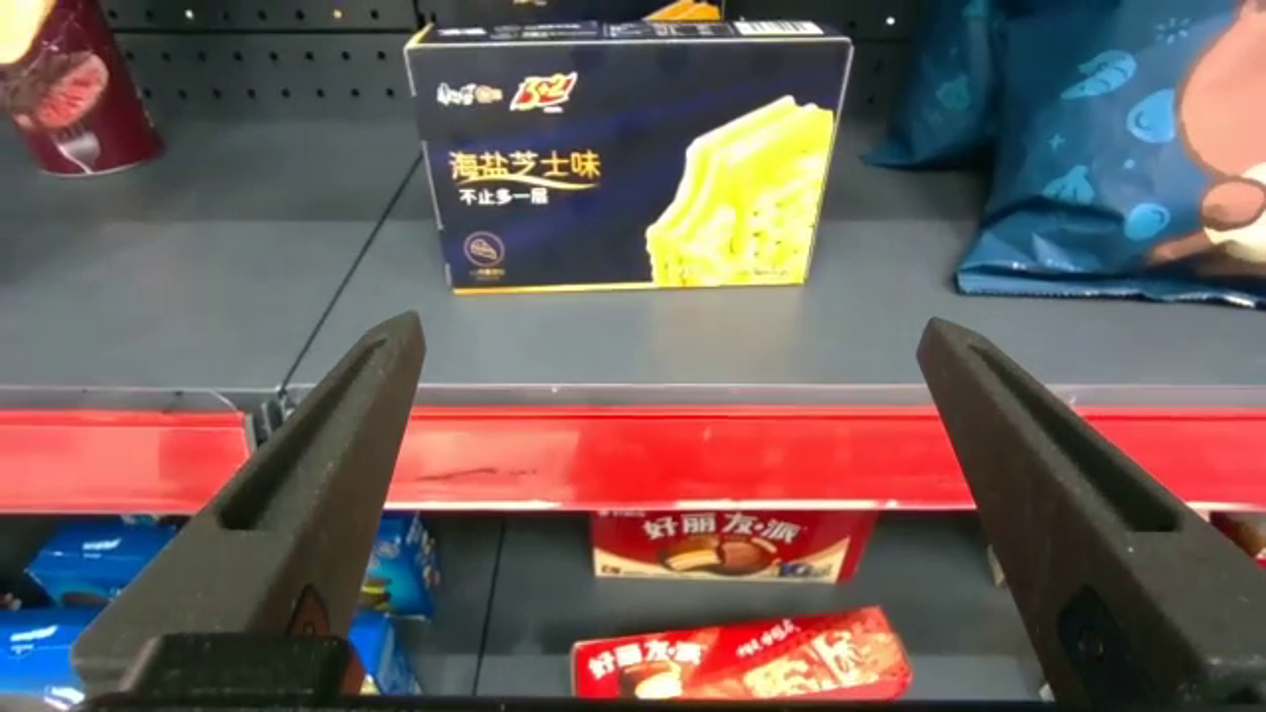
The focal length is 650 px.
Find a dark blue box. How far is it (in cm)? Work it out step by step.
Location: (630, 159)
Edge pixels: (424, 160), (832, 150)
Size in pixels = sqrt((832 - 424)^2 + (160 - 150)^2) = 408 px
Real size: about 15.7 cm
Depth = focal length * real size / size in pixels = 650 * 15.7 / 408 = 25.0 cm
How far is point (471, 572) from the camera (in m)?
0.616
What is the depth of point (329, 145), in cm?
41.5
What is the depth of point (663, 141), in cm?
24.5
